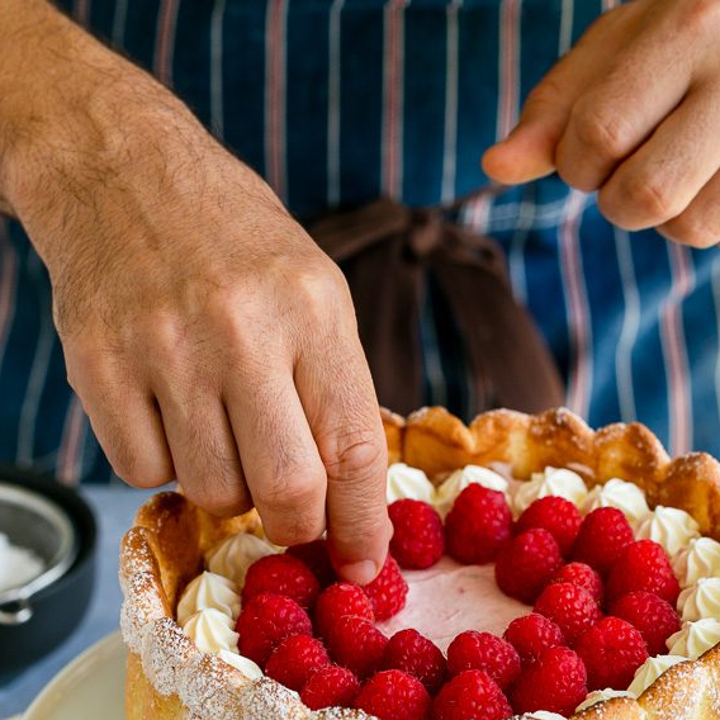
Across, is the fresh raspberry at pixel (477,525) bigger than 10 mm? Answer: yep
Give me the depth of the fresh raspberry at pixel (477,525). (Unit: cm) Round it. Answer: 76 cm
